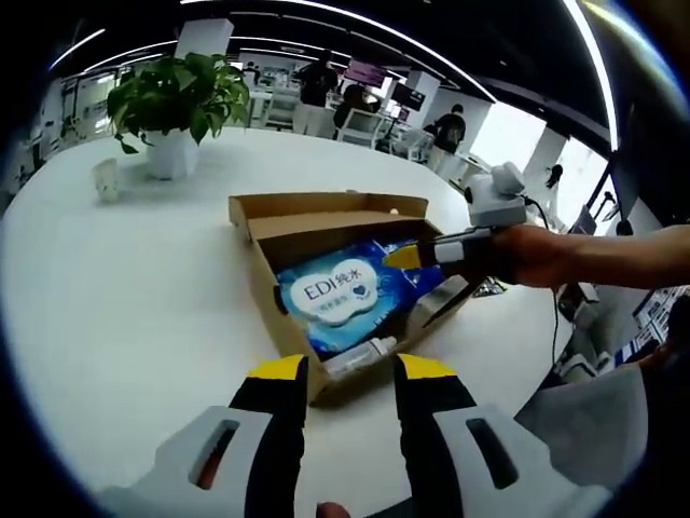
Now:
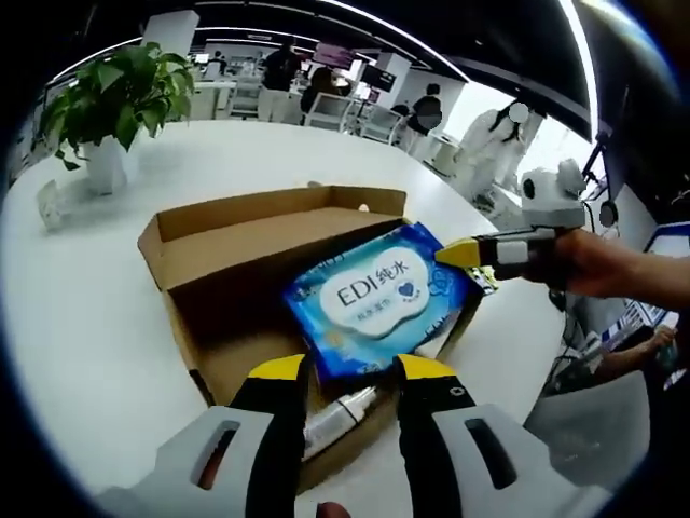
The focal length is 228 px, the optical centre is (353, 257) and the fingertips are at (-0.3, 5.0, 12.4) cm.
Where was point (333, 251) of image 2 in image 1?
[367, 239]
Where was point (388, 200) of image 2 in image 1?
[413, 205]
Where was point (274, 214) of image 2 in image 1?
[321, 210]
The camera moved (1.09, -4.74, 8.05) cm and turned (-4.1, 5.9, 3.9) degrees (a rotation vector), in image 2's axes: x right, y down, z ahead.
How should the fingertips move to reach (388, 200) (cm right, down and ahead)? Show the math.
In image 1: (413, 205)
Lens distortion: too large to triangulate
Depth ≈ 32.7 cm
Right of the camera ≈ 5.2 cm
Down from the camera ≈ -8.4 cm
From the fingertips = (right, down, depth) - fingertips = (5.2, -8.4, 32.7) - (-0.3, 5.0, 12.4) = (5.5, -13.4, 20.3) cm
Between the fingers? no
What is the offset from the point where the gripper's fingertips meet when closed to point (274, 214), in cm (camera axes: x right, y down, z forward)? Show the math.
In image 1: (321, 210)
Lens distortion: too large to triangulate
Depth ≈ 33.3 cm
Right of the camera ≈ -12.3 cm
Down from the camera ≈ -6.6 cm
From the fingertips = (right, down, depth) - fingertips = (-12.3, -6.6, 33.3) - (-0.3, 5.0, 12.4) = (-12.0, -11.6, 20.9) cm
Between the fingers? no
